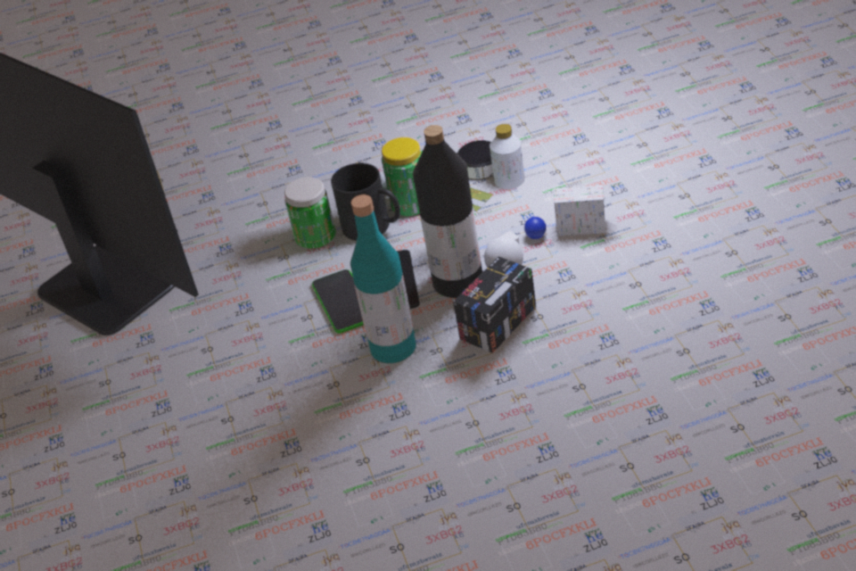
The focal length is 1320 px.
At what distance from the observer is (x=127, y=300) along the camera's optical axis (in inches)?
91.23

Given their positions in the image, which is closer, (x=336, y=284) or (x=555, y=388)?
(x=555, y=388)

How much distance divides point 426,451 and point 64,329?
72.9 centimetres

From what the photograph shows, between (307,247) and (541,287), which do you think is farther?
(307,247)

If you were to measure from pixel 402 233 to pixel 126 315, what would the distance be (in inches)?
19.84

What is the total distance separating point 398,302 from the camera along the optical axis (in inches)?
80.67

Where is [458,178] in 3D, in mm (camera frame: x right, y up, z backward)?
(48, 167, -2070)

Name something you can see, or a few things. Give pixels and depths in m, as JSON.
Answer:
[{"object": "box", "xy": [580, 211], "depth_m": 2.259}, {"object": "bottle", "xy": [447, 215], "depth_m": 2.101}]

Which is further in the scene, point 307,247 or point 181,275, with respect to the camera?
point 307,247

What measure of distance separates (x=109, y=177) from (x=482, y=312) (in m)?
0.62

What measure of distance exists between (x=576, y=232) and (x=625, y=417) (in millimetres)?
437

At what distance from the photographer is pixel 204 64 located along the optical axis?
290.6 cm

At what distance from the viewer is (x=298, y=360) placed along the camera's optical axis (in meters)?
2.16

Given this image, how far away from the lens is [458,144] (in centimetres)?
254.8

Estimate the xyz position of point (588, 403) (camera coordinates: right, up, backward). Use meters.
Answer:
(0.242, -0.178, -1.997)

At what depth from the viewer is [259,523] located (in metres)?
1.91

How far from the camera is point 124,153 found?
198.2 cm

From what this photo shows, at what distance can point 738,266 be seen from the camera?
7.146 ft
